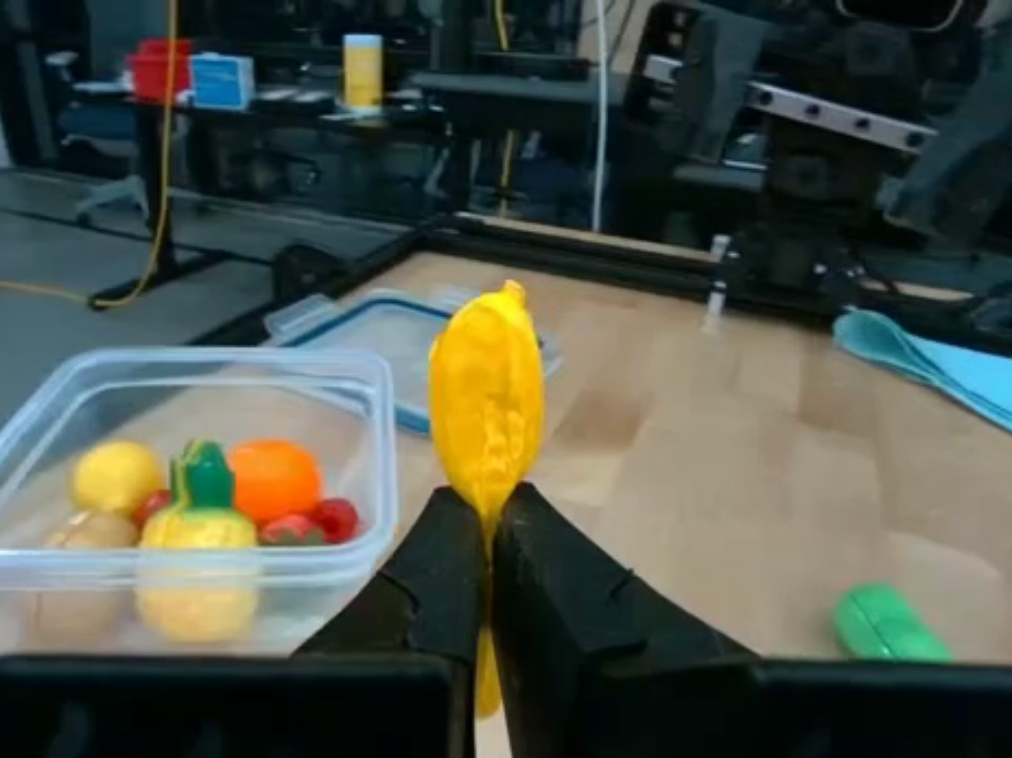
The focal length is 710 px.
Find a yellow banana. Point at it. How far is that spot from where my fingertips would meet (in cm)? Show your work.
Where the fingertips would meet: pixel (483, 523), depth ≈ 11.0 cm
Yellow banana: pixel (486, 359), depth ≈ 9.4 cm
Forward = object depth - fingertip depth = 9.4 - 11.0 = -1.6 cm
Right of the fingertips ≈ -0.1 cm
Down from the fingertips ≈ -2.4 cm
Distance = √(forward² + right² + down²) = √((-1.6)² + (-0.1)² + (-2.4)²) = 2.9 cm
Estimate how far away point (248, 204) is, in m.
4.070
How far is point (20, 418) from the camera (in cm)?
30.9
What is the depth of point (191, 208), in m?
3.986
